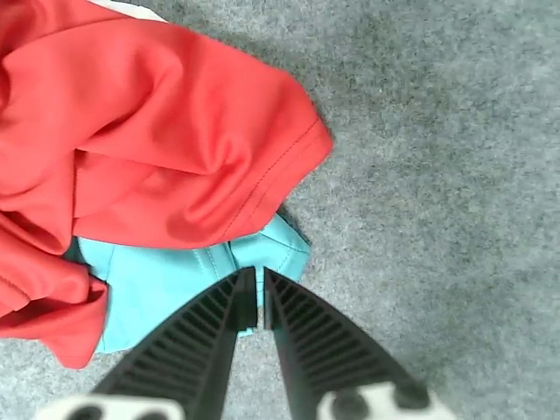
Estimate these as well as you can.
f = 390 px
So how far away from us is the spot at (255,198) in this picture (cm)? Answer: It's roughly 22.0 cm from the lens.
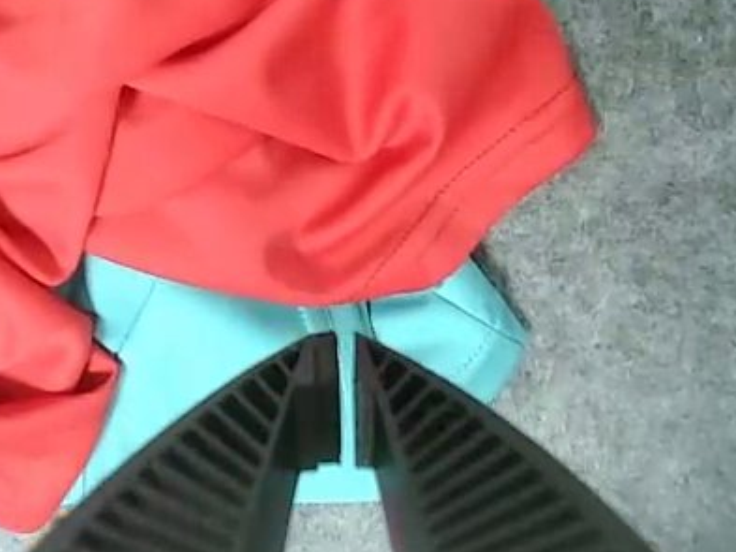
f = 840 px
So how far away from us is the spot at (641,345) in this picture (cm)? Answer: It's roughly 25.5 cm from the lens.
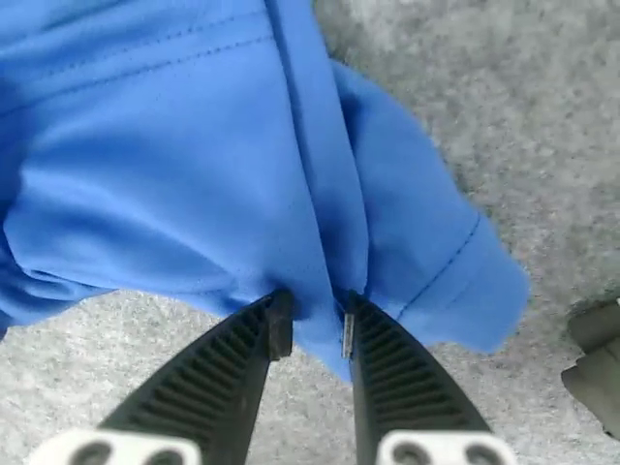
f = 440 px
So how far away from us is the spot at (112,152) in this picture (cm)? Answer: It's roughly 11.8 cm from the lens.
